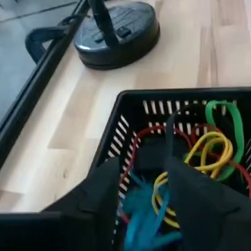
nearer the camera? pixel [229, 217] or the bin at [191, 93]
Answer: pixel [229, 217]
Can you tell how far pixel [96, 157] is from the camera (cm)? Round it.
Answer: 16 centimeters
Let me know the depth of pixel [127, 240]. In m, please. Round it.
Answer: 0.16 meters
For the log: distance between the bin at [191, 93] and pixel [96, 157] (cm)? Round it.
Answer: 9 centimeters
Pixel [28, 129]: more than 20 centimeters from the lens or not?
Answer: yes
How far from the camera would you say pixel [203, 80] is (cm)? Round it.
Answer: 25 centimeters
